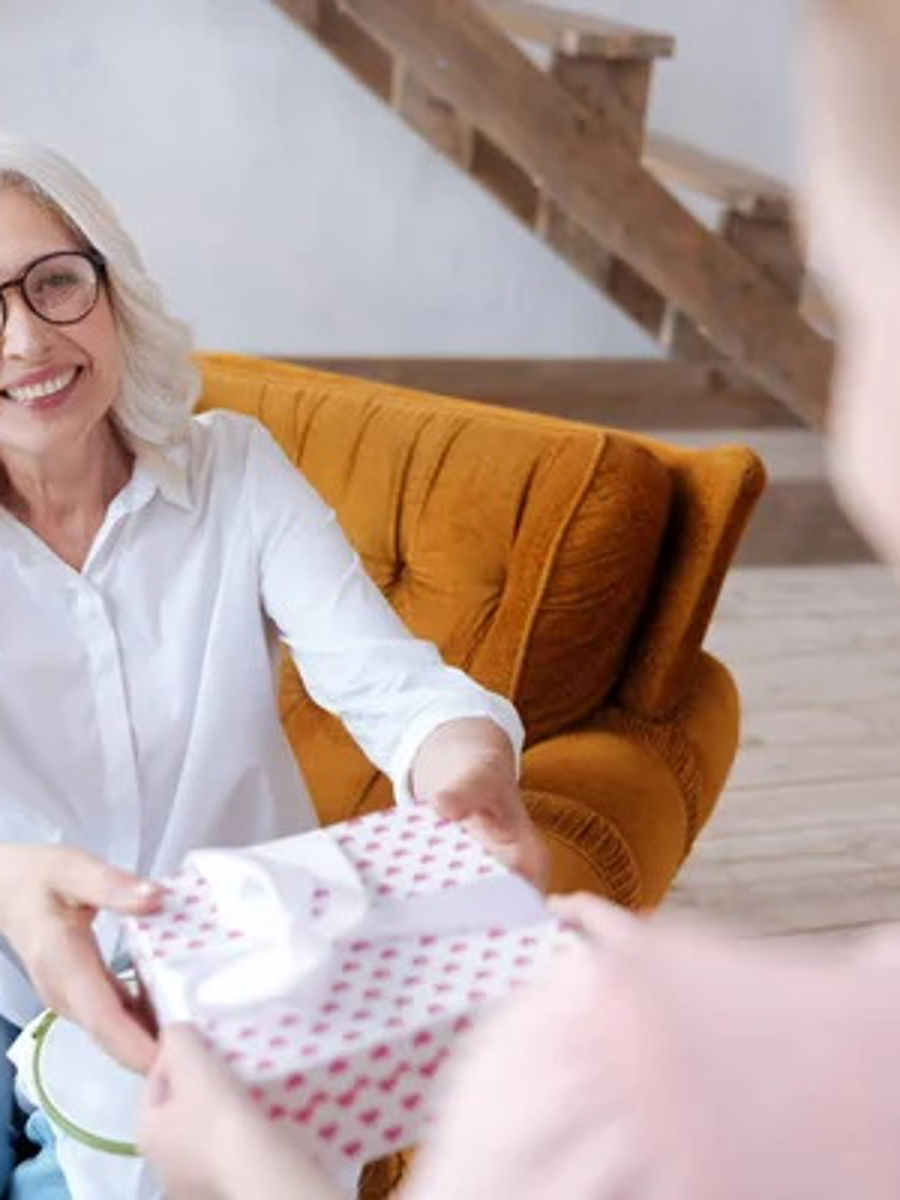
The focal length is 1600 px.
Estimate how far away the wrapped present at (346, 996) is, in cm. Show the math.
Edge pixels: (164, 881), (427, 1113)
Actual span: about 19.5 cm
Span in the image = sqrt((427 - 164)^2 + (1113 - 881)^2) = 351 px
Distance from the camera = focal length * actual span / span in the image = 1600 * 19.5 / 351 = 88.9 cm
